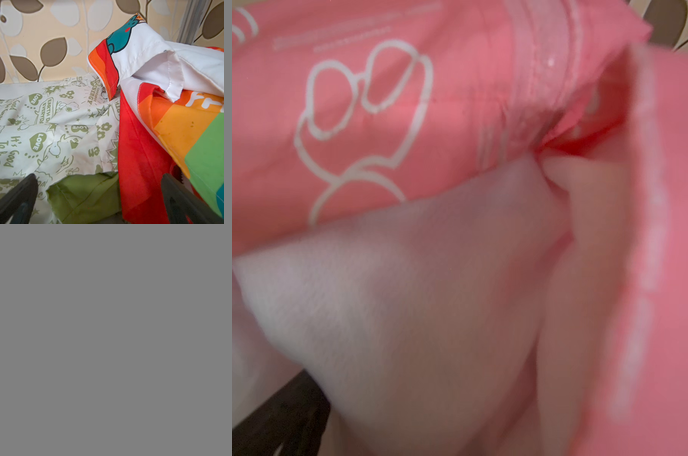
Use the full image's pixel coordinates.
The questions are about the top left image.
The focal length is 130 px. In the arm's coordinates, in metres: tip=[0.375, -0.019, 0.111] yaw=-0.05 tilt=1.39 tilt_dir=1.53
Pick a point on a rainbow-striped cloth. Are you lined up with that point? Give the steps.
Rainbow-striped cloth: at (206, 139)
Where the gripper would land if lowered vertically: (98, 209)
Offset right in the image ≈ 0.098 m
Offset up in the image ≈ 0.028 m
Image right, in the arm's axes = (cos(yaw), sin(yaw)) = (cos(-0.05), sin(-0.05)) = (0.999, -0.050)
Image up, in the arm's axes = (-sin(yaw), cos(yaw)) = (0.050, 0.999)
Move = offset right * image right + offset up * image up = 0.098 * (0.999, -0.050) + 0.028 * (0.050, 0.999) = (0.099, 0.023) m
Goal = tip + move = (0.375, -0.019) + (0.099, 0.023) = (0.474, 0.004) m
Length of the move = sqrt(0.099^2 + 0.023^2) = 0.102 m
Lined up (within 0.02 m)? 0.102 >= 0.02, so no
